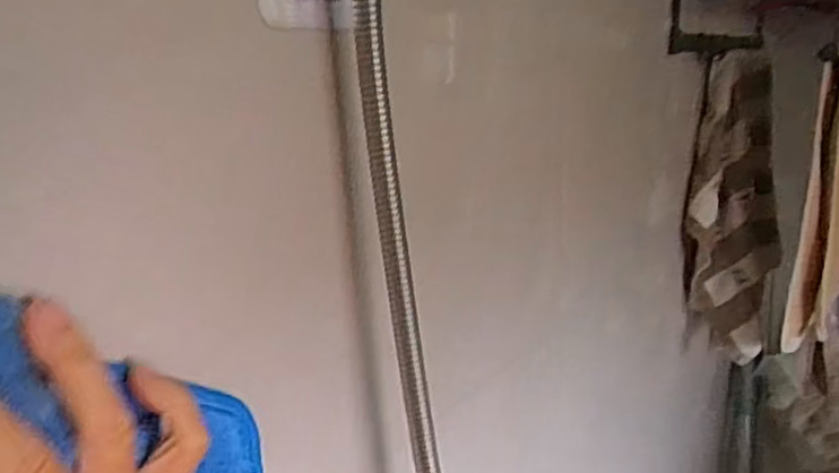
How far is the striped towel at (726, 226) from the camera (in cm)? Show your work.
Edges: (728, 52), (742, 365)
True size: about 38.2 cm
Size in pixels = sqrt((742 - 728)^2 + (365 - 52)^2) = 313 px
Focal length: about 780 px
Depth = focal length * true size / size in pixels = 780 * 38.2 / 313 = 95.2 cm
